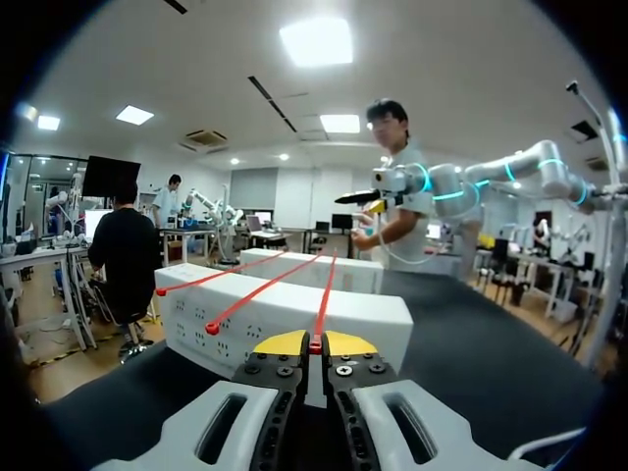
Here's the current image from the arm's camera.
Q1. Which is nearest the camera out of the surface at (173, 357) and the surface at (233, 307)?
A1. The surface at (233, 307) is in front.

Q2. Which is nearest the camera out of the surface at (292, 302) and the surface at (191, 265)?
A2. The surface at (292, 302) is in front.

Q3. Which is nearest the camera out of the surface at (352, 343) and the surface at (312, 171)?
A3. The surface at (352, 343) is in front.

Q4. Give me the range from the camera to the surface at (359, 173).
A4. Its depth is about 4.952 meters.

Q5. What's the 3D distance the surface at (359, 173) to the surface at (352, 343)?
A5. 5.279 meters

